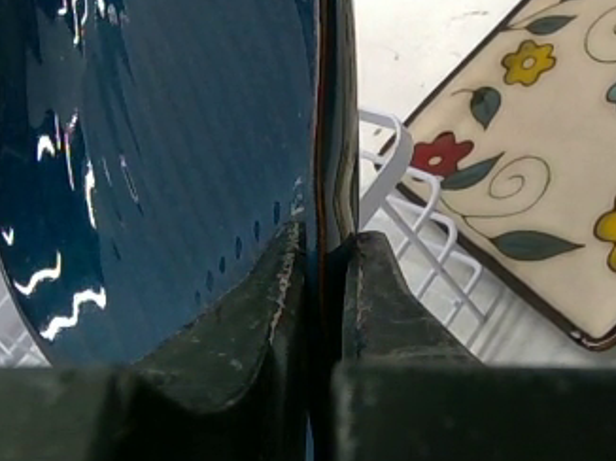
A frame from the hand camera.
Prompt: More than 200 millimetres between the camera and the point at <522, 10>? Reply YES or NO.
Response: YES

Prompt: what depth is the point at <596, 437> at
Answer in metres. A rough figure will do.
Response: About 0.03 metres.

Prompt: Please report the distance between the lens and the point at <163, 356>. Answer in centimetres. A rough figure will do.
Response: It's about 9 centimetres away.

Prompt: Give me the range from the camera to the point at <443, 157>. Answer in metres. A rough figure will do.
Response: The camera is 0.43 metres from the point at <443, 157>.

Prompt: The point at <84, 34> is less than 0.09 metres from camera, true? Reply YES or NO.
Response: NO

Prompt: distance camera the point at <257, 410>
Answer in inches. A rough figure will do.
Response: It's about 3 inches away.

